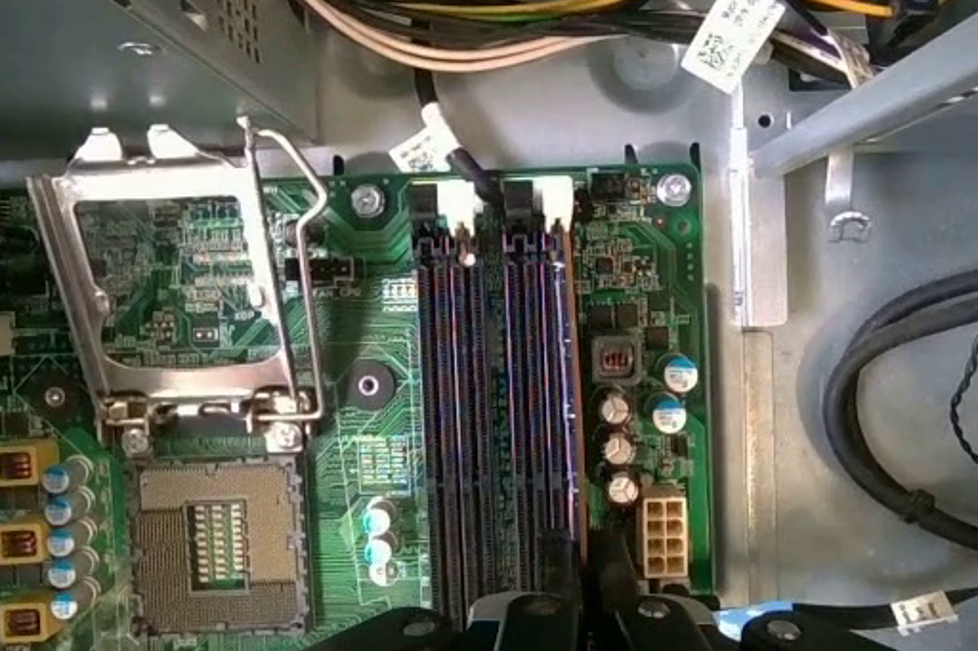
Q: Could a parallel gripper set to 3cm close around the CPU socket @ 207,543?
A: Nope.
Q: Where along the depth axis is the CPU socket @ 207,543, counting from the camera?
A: About 17.9cm.
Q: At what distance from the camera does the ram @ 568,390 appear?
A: About 17.0cm.
